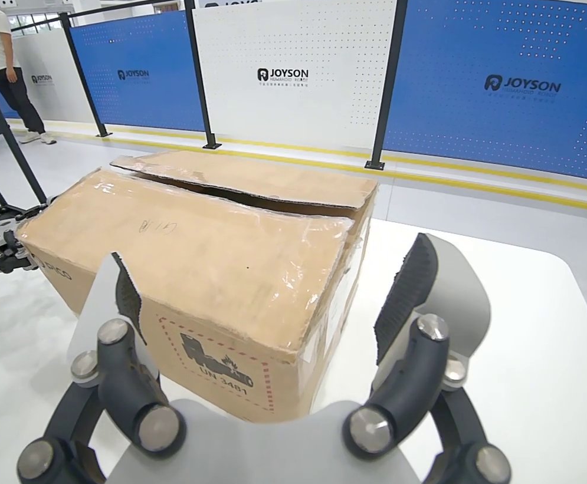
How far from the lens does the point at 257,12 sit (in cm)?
184.0

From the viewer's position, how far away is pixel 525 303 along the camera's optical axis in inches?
15.73

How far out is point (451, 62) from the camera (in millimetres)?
1684

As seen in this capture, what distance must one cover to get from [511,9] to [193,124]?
7.955 ft

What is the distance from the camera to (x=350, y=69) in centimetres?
192.0

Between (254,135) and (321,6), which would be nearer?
(321,6)

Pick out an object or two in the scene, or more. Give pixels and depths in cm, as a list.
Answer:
- box [213,252]: 22.6 cm

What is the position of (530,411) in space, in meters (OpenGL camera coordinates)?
(0.239, -0.172, -0.296)

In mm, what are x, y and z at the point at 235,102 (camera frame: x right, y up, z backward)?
(-486, 1164, -2292)

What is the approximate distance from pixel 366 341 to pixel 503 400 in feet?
0.48

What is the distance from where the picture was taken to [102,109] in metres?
2.75

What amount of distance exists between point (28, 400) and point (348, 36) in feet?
7.39

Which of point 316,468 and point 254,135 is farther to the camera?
point 254,135

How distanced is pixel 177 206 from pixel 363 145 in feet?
7.19

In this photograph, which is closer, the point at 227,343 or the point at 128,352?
the point at 128,352

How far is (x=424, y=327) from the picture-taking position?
0.259 ft

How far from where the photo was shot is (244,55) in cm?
203.5

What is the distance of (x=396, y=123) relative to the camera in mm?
2017
